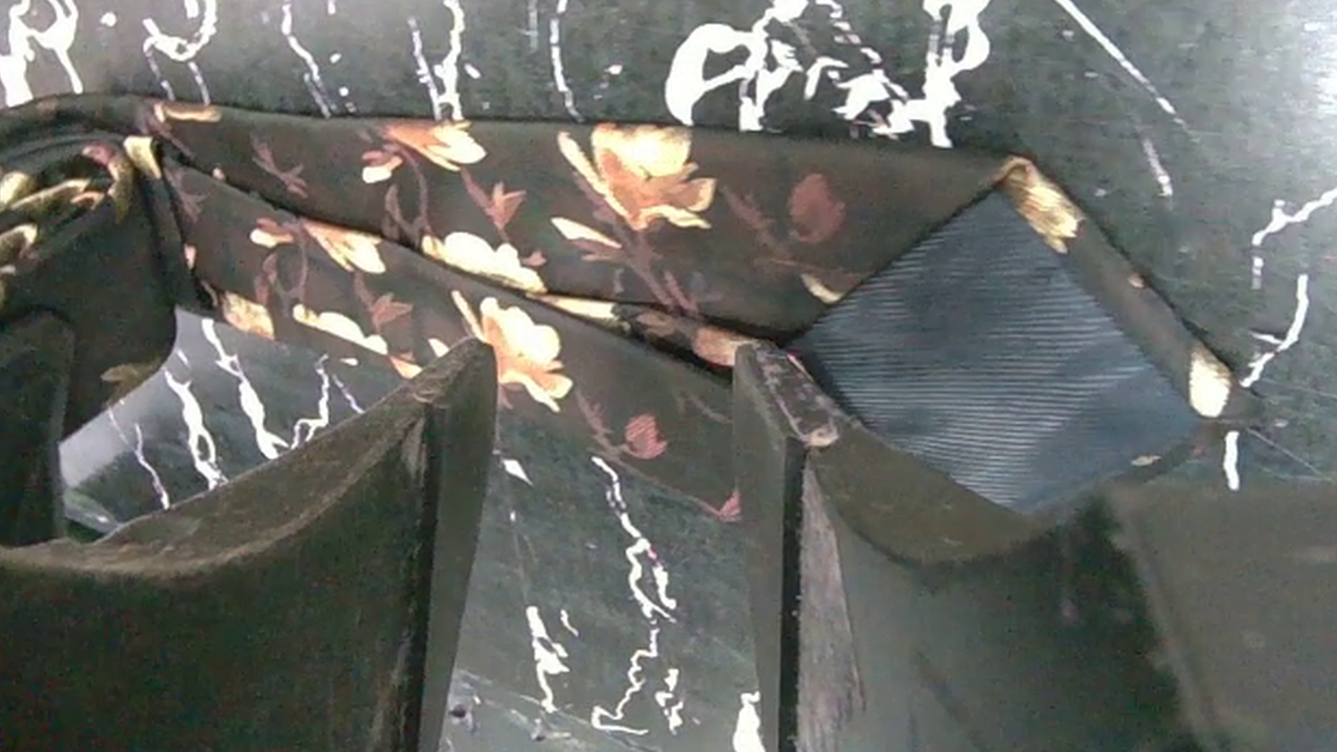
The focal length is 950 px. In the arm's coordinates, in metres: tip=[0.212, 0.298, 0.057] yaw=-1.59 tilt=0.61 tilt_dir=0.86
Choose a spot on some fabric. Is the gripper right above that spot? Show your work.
Fabric: pixel (607, 246)
Where the gripper would land: (705, 263)
Gap right in the image ≈ -0.021 m
Gap up in the image ≈ -0.001 m
Image right, in the arm's axes = (cos(yaw), sin(yaw)) = (cos(-1.59), sin(-1.59)) = (-0.019, -1.000)
Image up, in the arm's axes = (-sin(yaw), cos(yaw)) = (1.000, -0.019)
Move = gap right · image right + gap up · image up = -0.021 · (-0.019, -1.000) + (-0.001) · (1.000, -0.019) = (-0.001, 0.021) m
Target = tip + move = (0.212, 0.298) + (-0.001, 0.021) = (0.211, 0.319) m
Distance to move = √((-0.001)² + 0.021²) = 0.021 m
Lined up (within 0.02 m)? 0.021 ≥ 0.02, so no
